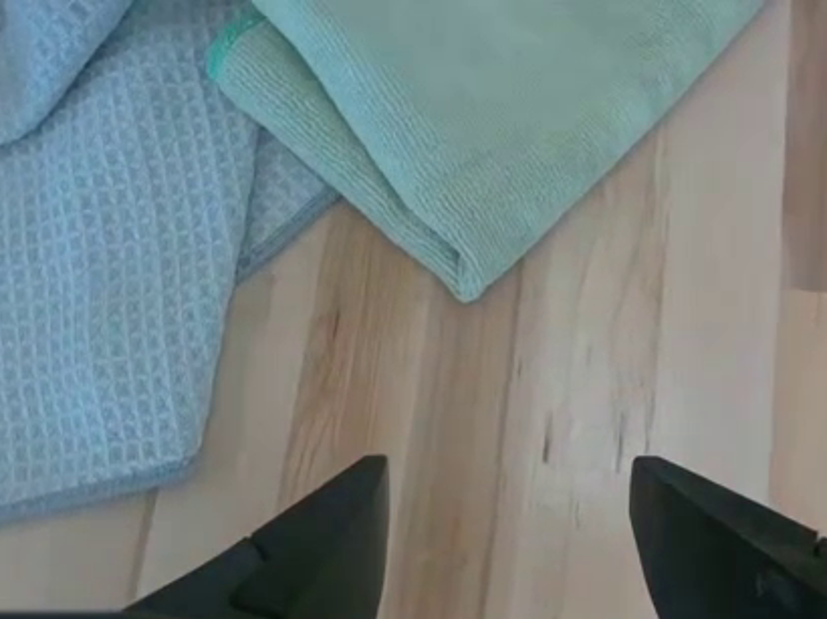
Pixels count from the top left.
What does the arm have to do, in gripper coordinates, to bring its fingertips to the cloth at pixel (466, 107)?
0.4 cm left, 6.0 cm up, 16.7 cm forward
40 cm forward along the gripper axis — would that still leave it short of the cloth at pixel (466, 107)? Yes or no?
no
